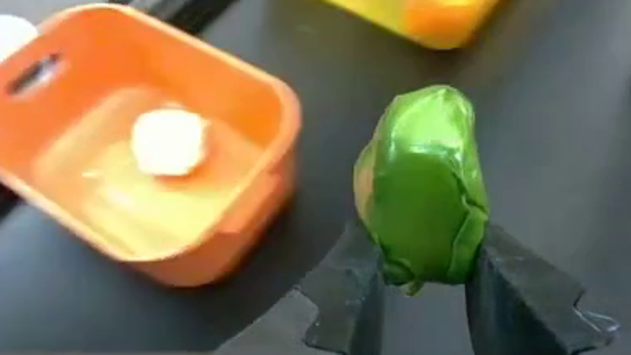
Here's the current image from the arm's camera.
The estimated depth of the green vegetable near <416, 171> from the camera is 8.7 cm.
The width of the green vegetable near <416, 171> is 2.2 cm.
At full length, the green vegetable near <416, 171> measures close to 3.4 cm.
